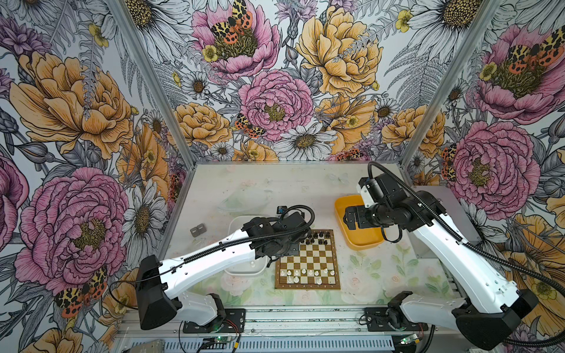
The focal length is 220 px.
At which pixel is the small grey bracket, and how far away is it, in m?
(201, 228), 0.962 m
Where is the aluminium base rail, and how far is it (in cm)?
(261, 321), 76.6 cm
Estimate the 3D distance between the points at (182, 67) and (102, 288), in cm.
82.8
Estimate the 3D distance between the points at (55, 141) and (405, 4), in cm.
110.7
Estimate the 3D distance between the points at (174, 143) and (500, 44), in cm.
134.2
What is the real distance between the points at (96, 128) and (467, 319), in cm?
102.8
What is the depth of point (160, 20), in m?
0.782
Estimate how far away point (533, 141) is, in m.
0.627
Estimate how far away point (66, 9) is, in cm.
57.6
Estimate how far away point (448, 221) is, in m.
0.449
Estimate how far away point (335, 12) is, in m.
0.774
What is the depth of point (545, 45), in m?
0.598
